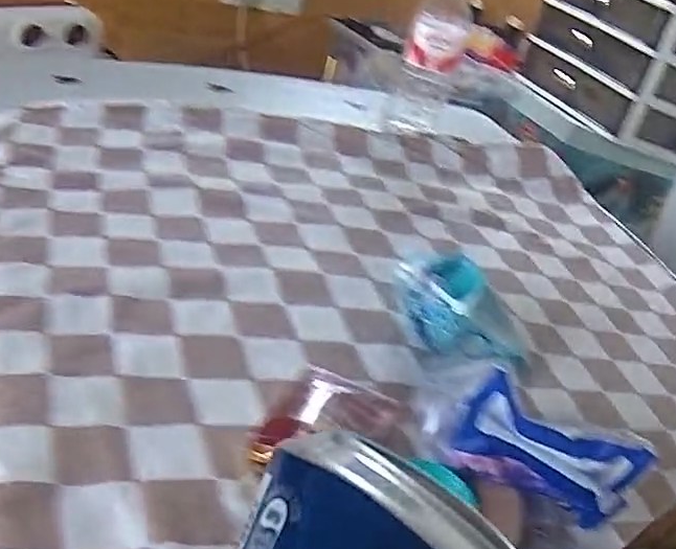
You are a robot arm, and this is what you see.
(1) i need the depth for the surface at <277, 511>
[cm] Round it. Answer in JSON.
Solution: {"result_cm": 11}
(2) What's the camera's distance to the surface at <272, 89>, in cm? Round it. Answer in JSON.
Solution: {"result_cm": 96}
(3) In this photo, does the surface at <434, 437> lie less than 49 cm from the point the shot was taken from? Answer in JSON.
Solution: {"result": true}
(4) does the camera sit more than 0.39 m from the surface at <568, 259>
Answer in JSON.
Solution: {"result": true}
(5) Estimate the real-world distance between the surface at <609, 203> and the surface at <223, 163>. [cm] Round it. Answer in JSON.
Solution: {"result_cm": 96}
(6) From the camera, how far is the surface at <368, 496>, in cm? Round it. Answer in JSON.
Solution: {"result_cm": 10}
